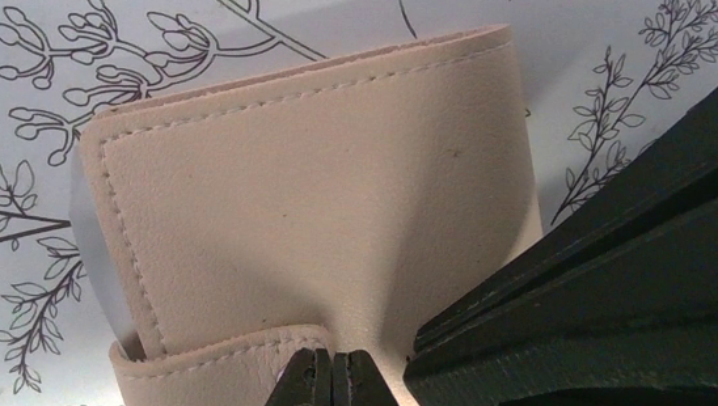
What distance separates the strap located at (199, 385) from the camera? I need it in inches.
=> 3.8
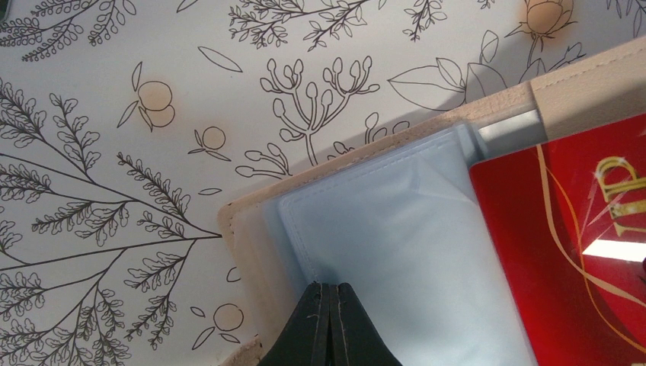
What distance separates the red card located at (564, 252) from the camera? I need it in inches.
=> 3.6
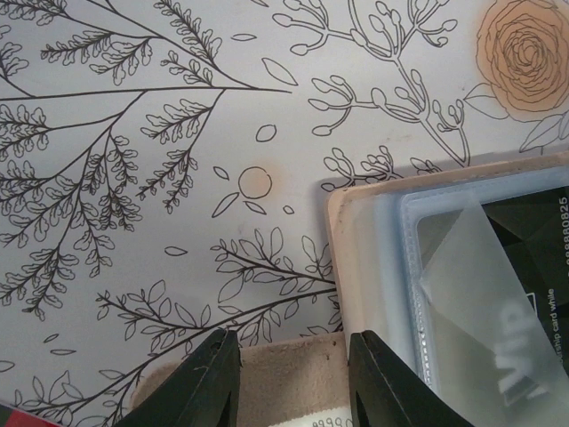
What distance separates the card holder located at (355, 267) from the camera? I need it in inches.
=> 4.1
